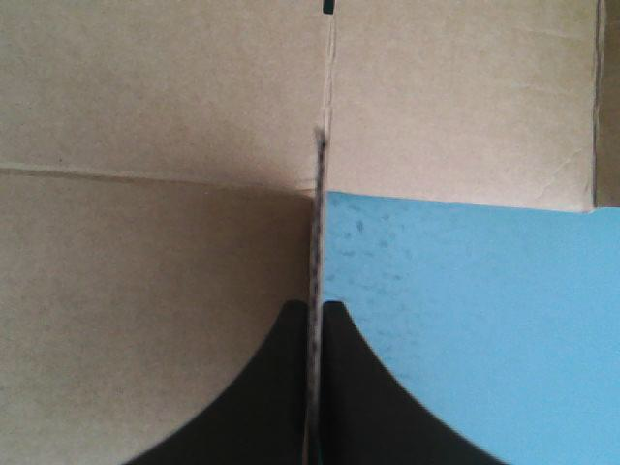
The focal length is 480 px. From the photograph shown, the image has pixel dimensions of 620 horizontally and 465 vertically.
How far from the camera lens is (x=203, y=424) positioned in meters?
0.07

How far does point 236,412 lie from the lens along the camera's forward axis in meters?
0.07

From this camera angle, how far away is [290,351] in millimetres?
92

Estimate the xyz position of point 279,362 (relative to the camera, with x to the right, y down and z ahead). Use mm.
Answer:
(-5, 28, 88)

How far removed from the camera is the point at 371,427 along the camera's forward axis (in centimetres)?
6.9

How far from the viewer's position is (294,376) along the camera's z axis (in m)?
0.09

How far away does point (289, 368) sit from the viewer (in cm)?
8.6

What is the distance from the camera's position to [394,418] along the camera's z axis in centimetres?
7.1

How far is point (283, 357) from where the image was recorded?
9.0 cm

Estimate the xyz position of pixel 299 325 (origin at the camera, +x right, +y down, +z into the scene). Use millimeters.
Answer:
(-2, 25, 103)

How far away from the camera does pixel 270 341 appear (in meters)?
0.10
